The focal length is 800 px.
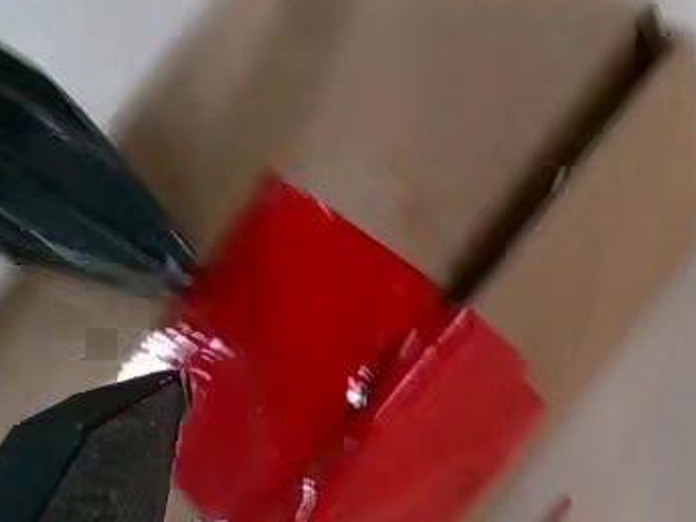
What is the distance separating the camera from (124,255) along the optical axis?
0.415ft

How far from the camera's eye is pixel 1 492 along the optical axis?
0.067 meters

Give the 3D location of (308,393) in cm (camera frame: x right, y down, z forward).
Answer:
(-0.6, 1.9, 11.5)

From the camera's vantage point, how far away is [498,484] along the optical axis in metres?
0.151

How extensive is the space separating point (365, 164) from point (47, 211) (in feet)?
0.160

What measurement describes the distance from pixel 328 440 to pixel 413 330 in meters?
0.019

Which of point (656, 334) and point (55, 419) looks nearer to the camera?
point (55, 419)

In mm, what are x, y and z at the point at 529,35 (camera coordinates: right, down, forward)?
(28, -35, 124)

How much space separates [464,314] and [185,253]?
0.152 feet

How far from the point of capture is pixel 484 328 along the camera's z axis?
114 mm

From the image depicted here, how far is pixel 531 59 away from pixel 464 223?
2.8 cm

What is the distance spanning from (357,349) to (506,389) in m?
0.029

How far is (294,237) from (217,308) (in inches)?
0.64

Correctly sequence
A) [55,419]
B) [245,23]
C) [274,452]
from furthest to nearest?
[245,23]
[274,452]
[55,419]

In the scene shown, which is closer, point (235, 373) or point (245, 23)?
point (235, 373)

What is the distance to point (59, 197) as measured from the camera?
0.127m

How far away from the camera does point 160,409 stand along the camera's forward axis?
92 millimetres

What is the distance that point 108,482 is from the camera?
0.076 meters

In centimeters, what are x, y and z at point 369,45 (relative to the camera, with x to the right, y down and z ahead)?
(0.4, -3.7, 14.2)

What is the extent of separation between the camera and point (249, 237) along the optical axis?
0.425ft

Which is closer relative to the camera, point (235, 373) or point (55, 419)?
point (55, 419)

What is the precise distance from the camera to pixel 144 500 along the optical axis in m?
0.086

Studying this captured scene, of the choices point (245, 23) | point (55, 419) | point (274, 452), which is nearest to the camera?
point (55, 419)
